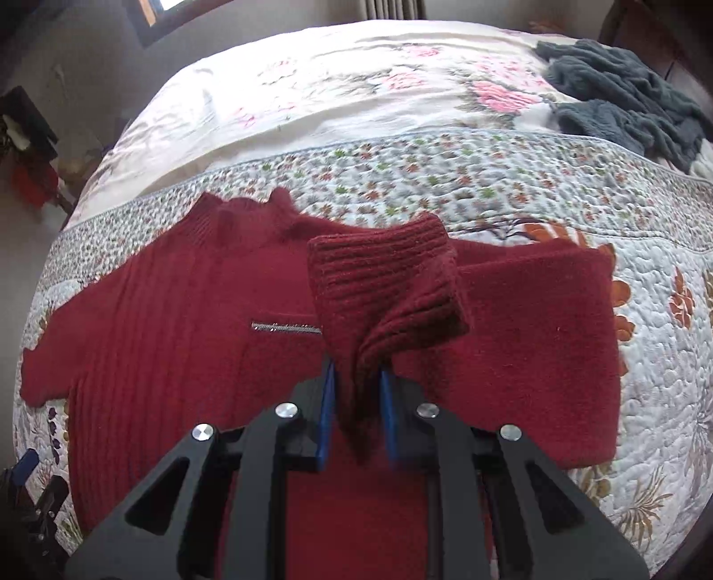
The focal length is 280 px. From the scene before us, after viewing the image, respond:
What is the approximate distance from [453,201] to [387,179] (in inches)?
3.08

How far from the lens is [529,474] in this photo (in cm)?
5.2

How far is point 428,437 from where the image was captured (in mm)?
69

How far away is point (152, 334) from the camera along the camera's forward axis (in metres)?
0.220

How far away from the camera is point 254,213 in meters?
0.278

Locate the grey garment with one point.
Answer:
(624,98)

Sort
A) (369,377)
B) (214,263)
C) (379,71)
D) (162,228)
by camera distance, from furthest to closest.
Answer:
1. (379,71)
2. (162,228)
3. (214,263)
4. (369,377)

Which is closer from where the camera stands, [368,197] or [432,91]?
[368,197]

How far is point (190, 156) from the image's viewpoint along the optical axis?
1.229 ft

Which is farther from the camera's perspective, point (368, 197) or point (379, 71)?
point (379, 71)

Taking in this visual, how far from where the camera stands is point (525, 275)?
17.0 cm

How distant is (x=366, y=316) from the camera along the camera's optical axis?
111 millimetres

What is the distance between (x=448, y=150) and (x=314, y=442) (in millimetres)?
314

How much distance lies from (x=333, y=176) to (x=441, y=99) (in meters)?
0.237

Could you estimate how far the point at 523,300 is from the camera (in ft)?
0.544

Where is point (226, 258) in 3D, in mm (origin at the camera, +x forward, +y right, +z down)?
(253, -133, -35)

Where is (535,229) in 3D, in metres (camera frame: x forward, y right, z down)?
(0.200, 0.156, -0.056)

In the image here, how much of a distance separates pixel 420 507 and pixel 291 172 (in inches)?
14.13
